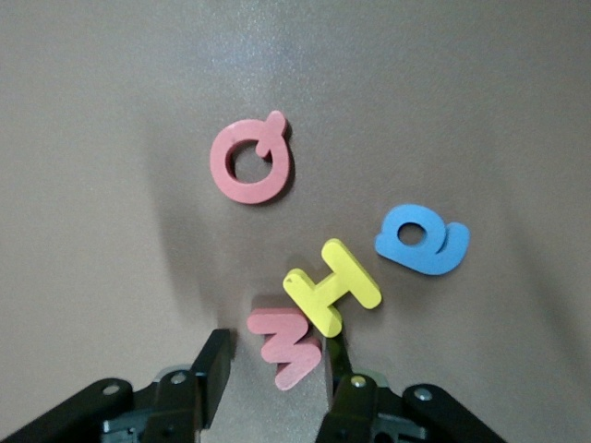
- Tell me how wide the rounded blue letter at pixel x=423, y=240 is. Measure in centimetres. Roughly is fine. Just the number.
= 3
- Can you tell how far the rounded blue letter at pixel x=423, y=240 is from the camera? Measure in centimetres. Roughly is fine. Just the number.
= 14
